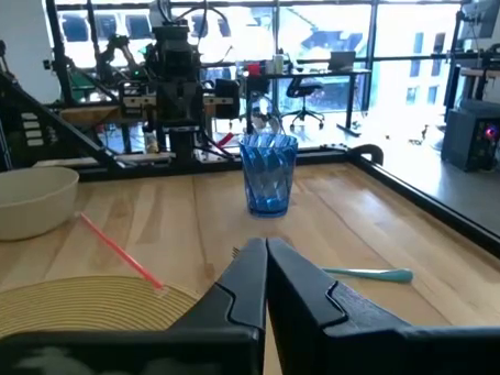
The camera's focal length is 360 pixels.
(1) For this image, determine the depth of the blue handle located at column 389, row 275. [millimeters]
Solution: About 398 millimeters.
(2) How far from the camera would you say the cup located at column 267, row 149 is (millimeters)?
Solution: About 514 millimeters.
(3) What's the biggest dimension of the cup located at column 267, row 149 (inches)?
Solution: About 5.2 inches.
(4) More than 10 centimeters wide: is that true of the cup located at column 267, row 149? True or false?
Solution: False.
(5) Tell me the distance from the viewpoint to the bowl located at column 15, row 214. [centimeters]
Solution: About 47.7 centimeters.
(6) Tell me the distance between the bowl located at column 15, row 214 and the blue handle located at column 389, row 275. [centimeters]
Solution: About 47.8 centimeters.
